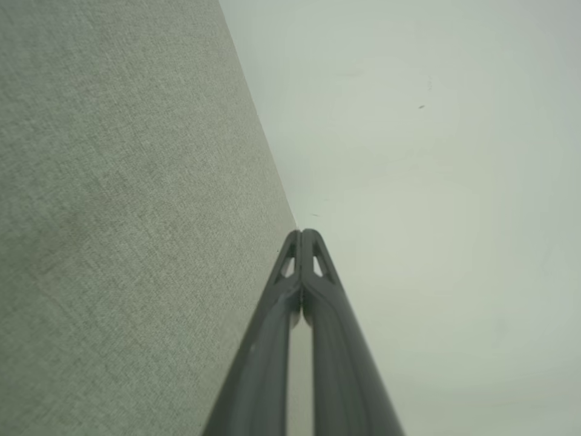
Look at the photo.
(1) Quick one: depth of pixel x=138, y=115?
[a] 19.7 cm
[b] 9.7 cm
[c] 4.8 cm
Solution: [a] 19.7 cm
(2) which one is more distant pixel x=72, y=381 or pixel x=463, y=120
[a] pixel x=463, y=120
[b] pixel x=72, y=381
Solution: [a] pixel x=463, y=120
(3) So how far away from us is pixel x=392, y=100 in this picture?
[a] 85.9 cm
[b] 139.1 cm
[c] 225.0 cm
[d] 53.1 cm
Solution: [d] 53.1 cm
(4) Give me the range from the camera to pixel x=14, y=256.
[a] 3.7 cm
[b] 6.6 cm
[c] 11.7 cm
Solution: [c] 11.7 cm
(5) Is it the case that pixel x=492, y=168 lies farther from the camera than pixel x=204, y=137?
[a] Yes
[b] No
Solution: [a] Yes
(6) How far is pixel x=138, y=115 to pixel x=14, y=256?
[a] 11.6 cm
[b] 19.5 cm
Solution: [a] 11.6 cm
